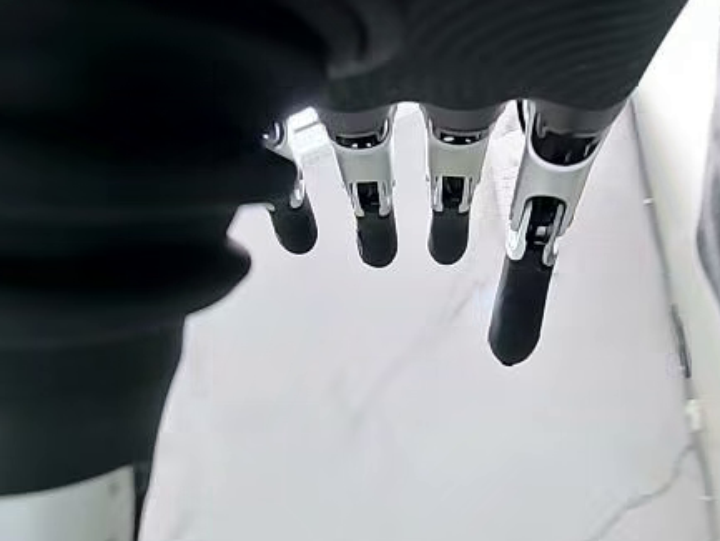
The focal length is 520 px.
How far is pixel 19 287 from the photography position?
50 mm

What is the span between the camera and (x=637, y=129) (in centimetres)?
75.6

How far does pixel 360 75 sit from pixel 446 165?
0.083 meters

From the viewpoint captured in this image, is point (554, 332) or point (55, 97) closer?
point (55, 97)

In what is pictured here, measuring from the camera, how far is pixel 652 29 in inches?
2.78

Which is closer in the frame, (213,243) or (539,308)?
(213,243)

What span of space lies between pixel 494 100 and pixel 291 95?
0.038 m

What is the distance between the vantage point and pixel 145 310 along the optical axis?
57 millimetres

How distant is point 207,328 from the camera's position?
3.447 ft

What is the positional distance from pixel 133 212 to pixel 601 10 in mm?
59

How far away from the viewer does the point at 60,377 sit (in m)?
0.055

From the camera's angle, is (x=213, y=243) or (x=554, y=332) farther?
(x=554, y=332)

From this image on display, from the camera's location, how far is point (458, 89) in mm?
82

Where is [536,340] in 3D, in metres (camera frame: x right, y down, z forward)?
(0.051, 0.020, 0.145)

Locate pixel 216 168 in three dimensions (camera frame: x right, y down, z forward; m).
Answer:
(-0.015, -0.010, 0.058)

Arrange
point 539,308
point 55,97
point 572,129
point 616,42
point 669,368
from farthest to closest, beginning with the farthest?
point 669,368, point 539,308, point 572,129, point 616,42, point 55,97

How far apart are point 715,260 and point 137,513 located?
56.0 cm

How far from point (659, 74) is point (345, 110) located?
643mm

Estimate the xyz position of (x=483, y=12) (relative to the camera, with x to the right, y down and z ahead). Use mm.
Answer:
(15, -31, 66)

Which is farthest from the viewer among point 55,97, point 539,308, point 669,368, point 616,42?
point 669,368

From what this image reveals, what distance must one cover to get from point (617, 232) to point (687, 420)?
1.005 feet

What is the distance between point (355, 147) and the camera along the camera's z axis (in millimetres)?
128

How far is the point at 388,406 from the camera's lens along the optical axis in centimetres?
91.9
